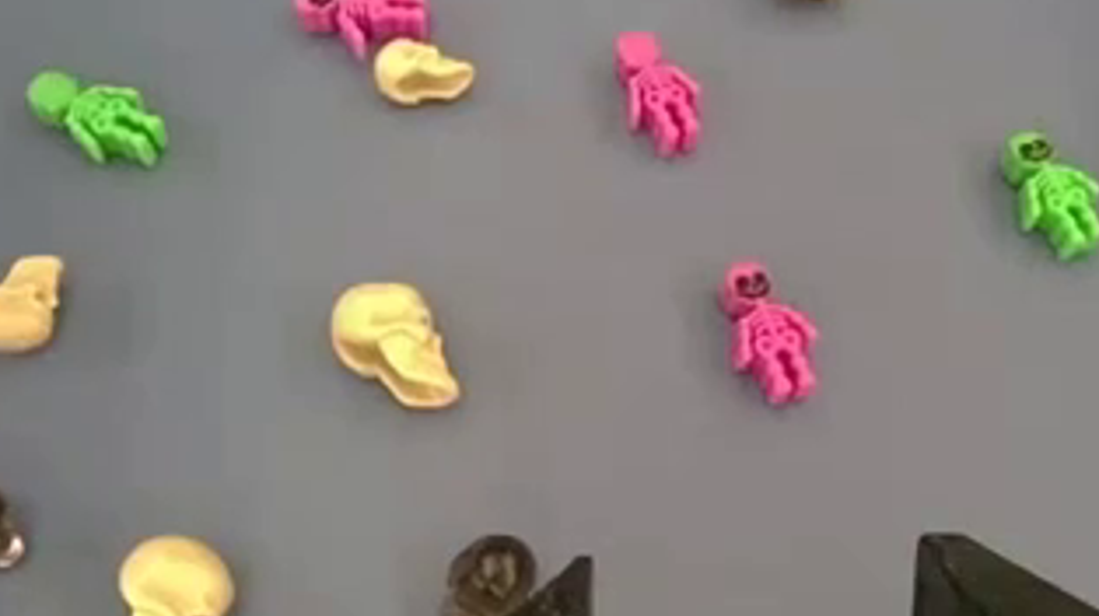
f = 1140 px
If a box is put right beside the pink skeleton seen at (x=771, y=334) on its left-hand side in the picture, is it horizontally closer to the cream skull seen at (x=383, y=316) than the pink skeleton is? Yes.
Suppose I flip the picture like a mirror. Where does the pink trinket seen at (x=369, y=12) land relative to the pink skeleton: right or left? Right.
If the image were rotated 180 degrees, which side would the cream skull be on, right or left? Right.
